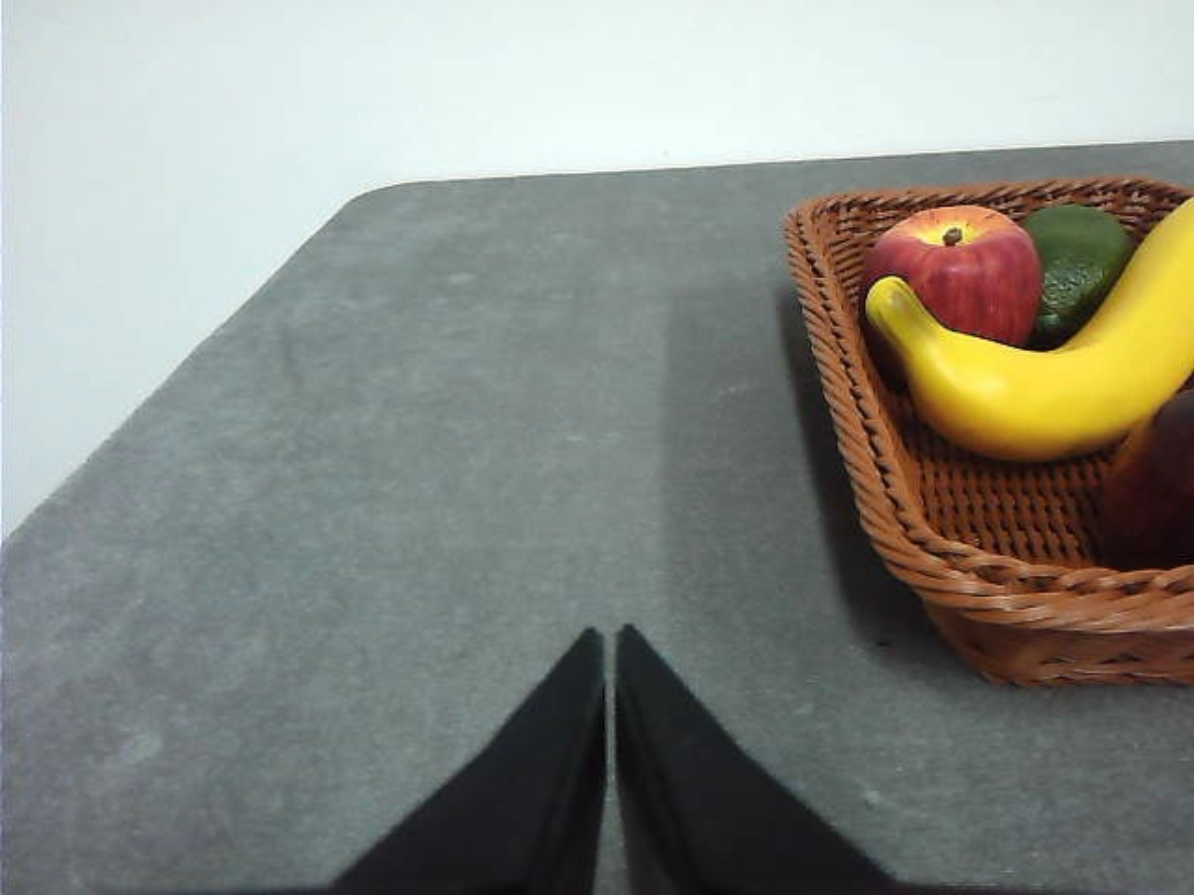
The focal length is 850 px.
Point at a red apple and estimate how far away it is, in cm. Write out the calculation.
Location: (967, 260)
Opposite edges: (878, 242), (1041, 289)
Size in the image = √((1041 - 878)² + (289 - 242)²) = 170 px
Physical size ≈ 6.4 cm
Distance from the camera = focal length × physical size / size in the image = 850 × 6.4 / 170 = 32.0 cm
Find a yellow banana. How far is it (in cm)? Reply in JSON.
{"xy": [1010, 401], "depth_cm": 28.4}
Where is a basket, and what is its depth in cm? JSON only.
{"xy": [963, 498], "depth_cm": 30.7}
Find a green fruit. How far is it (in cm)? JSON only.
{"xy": [1084, 247], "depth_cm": 35.7}
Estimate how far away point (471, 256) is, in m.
0.573
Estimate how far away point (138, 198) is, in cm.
73.9
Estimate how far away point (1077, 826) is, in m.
0.214
